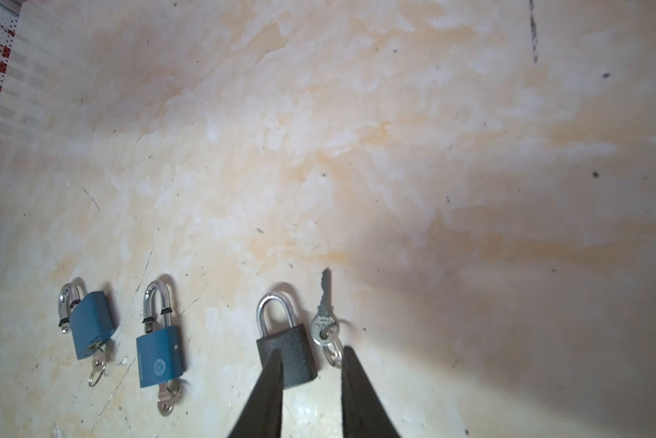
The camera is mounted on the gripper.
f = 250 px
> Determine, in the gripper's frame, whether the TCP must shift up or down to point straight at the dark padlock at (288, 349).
down
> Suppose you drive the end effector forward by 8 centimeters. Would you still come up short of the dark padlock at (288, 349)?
no
